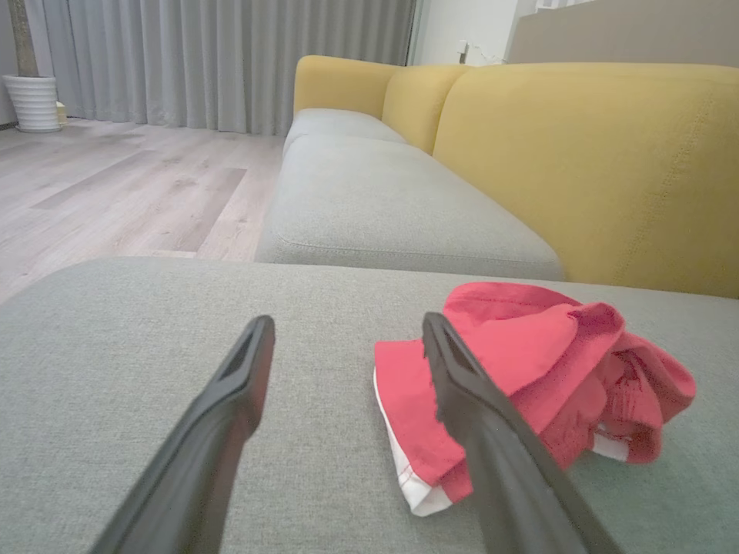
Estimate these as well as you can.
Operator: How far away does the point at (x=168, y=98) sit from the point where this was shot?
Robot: Its depth is about 130.4 inches.
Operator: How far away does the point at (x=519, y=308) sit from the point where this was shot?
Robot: Its depth is about 12.8 inches.
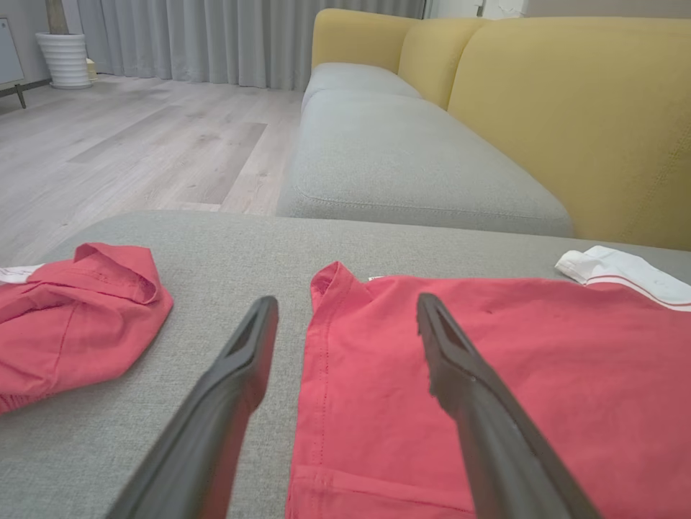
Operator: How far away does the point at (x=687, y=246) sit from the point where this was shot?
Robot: Its depth is about 24.2 inches.
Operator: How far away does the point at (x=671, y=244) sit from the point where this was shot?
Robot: Its depth is about 24.1 inches.
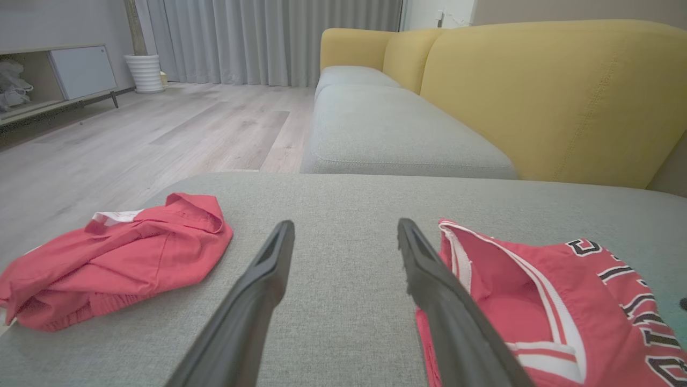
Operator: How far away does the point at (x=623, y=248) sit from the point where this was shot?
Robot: Its depth is about 12.2 inches.
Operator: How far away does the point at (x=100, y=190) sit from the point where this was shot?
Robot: Its depth is about 42.5 inches.
